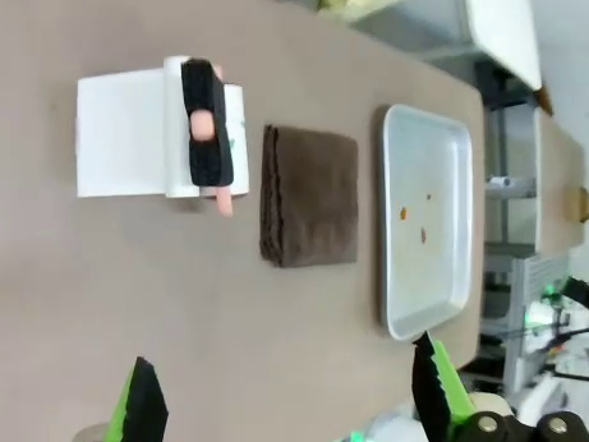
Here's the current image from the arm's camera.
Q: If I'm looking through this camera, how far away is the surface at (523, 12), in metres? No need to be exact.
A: About 1.36 m.
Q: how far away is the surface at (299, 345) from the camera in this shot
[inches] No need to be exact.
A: About 22 in.
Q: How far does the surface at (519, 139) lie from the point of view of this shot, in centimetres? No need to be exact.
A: About 381 cm.
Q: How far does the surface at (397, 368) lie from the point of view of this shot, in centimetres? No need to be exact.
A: About 74 cm.
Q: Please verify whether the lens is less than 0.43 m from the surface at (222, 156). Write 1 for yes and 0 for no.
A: 1
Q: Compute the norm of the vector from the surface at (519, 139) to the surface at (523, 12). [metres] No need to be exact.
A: About 2.75 m.
